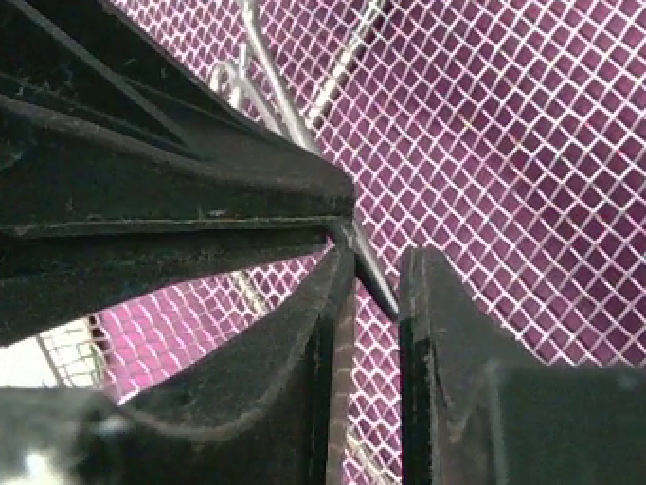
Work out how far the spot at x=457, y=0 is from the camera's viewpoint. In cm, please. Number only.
18.8

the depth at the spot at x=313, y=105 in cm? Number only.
22.7

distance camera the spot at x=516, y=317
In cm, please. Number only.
18.5

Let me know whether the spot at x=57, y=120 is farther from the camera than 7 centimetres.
Yes.

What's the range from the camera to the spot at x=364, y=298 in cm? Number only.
21.7

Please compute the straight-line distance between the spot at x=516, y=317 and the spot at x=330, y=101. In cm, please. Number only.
8.5

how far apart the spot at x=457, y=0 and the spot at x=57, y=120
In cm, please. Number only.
12.3

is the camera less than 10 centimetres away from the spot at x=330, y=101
No.

